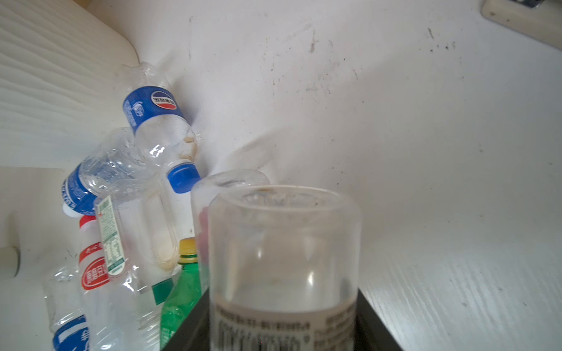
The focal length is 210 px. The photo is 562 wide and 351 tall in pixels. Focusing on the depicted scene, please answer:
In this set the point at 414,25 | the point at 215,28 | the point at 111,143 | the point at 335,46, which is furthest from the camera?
the point at 215,28

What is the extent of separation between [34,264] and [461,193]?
0.678 meters

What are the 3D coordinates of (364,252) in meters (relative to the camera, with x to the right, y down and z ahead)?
(0.070, 0.060, 0.179)

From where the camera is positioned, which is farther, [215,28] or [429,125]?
[215,28]

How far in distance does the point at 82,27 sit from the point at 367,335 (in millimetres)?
408

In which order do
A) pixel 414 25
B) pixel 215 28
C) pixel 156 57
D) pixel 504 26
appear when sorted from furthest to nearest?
pixel 156 57 → pixel 215 28 → pixel 414 25 → pixel 504 26

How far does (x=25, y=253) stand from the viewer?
1.387 feet

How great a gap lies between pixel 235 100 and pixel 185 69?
9.9 centimetres

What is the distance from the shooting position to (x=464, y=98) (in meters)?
0.161

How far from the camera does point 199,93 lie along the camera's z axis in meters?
0.268

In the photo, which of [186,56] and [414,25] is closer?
[414,25]

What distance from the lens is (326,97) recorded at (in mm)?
204

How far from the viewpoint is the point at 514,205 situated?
0.476 feet

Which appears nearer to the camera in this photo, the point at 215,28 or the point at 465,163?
the point at 465,163

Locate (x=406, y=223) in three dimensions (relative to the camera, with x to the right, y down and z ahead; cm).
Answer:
(9.9, 3.5, 16.9)

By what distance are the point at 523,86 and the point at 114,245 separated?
37.0cm

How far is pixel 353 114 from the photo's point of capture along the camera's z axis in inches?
7.57

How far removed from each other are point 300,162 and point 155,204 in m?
0.201

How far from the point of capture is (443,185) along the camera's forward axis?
16.2 centimetres

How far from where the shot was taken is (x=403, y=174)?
0.566 ft

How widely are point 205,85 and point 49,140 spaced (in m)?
0.199

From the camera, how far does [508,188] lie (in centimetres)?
14.7

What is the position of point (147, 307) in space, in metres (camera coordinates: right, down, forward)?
(-0.141, 0.129, 0.219)
